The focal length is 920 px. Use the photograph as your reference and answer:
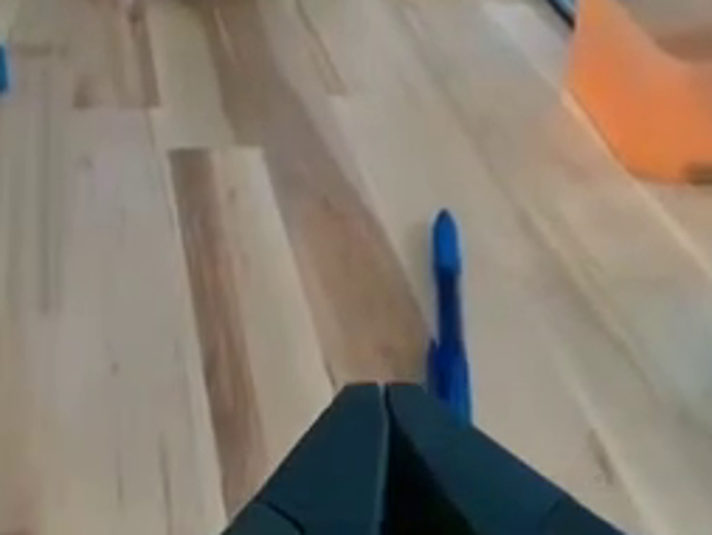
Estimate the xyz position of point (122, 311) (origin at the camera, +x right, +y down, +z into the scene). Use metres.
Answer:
(-0.087, 0.016, 0.337)

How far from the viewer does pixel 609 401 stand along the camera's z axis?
0.334m

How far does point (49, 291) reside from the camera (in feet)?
1.115

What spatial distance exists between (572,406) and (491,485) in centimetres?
26.1

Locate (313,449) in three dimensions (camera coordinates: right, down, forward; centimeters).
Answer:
(-0.4, 1.7, 8.5)

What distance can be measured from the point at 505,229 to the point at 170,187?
15.0 cm

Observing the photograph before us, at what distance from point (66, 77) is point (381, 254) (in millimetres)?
205

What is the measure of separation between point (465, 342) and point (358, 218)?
84 millimetres

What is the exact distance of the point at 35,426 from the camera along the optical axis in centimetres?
28.9

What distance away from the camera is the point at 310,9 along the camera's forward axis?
1.864 ft

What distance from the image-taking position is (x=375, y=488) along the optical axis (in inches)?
3.02

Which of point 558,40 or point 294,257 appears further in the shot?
point 558,40

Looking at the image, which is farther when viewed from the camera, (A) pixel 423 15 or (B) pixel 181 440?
(A) pixel 423 15

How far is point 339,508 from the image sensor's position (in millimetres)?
72

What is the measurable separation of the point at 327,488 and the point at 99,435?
0.761ft

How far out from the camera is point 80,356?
316 millimetres

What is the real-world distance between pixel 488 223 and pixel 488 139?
0.076m

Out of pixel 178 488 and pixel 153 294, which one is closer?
pixel 178 488

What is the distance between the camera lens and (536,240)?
0.406 m

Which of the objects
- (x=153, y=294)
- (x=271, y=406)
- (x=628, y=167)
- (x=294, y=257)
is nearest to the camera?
(x=271, y=406)

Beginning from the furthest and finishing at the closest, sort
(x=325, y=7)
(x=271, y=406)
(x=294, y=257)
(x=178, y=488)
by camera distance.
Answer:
(x=325, y=7), (x=294, y=257), (x=271, y=406), (x=178, y=488)

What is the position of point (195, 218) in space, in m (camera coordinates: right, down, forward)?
(-0.069, -0.021, 0.387)

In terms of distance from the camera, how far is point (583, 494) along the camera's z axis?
0.979 ft
